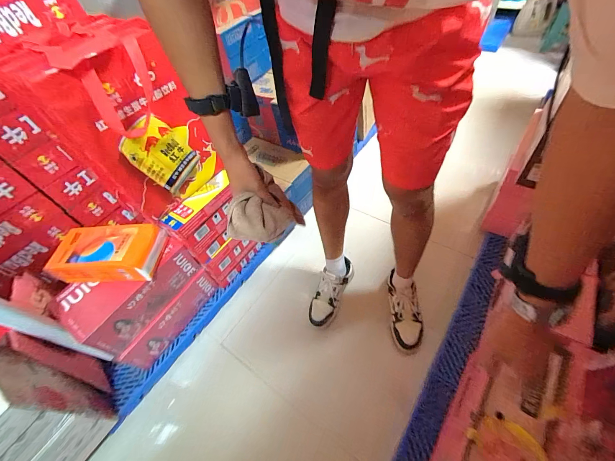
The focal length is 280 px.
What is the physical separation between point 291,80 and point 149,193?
0.504 meters

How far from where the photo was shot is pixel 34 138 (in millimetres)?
812

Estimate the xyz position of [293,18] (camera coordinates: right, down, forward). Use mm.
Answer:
(-24, -347, 460)

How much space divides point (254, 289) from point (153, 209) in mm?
523

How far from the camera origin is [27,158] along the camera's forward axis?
2.709 ft

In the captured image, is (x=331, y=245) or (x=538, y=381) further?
(x=331, y=245)

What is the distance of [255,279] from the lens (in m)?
1.192

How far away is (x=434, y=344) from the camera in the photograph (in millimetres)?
1336

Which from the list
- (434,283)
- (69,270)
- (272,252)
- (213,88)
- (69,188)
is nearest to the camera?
(213,88)

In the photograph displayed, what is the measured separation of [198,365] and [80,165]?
0.807 metres

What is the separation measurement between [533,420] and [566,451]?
0.061 meters

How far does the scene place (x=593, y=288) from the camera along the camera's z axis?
0.638 meters

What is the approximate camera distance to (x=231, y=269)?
1.117 m

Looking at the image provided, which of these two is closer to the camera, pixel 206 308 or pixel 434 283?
pixel 206 308

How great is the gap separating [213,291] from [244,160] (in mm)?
745

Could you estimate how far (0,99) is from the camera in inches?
28.77

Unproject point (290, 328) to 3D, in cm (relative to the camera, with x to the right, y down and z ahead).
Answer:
(-6.6, 38.2, 109.4)

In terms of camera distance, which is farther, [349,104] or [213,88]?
[349,104]

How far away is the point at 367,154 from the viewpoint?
1039 mm

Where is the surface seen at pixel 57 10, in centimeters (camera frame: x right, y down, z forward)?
(-65.1, -57.3, 73.3)

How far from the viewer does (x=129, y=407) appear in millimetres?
933

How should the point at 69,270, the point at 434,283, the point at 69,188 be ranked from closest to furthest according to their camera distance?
the point at 69,270, the point at 69,188, the point at 434,283

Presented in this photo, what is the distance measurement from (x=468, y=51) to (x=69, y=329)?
3.684ft
